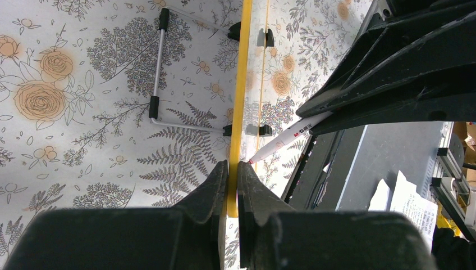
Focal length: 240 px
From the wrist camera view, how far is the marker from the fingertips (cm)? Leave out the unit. 7
